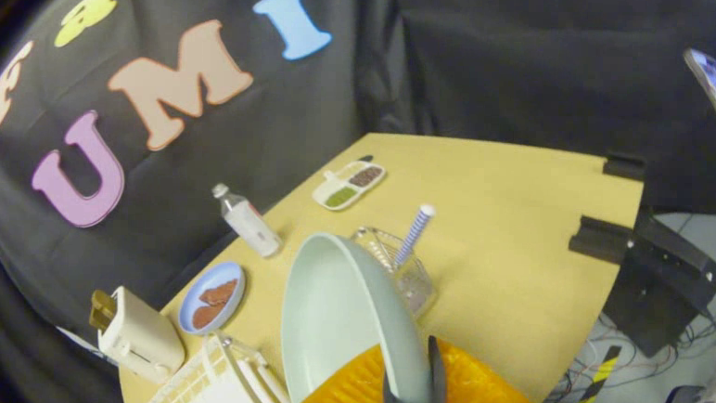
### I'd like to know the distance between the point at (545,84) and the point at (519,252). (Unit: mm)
721 mm

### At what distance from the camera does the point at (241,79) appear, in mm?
811 mm

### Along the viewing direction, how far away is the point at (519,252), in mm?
347 mm

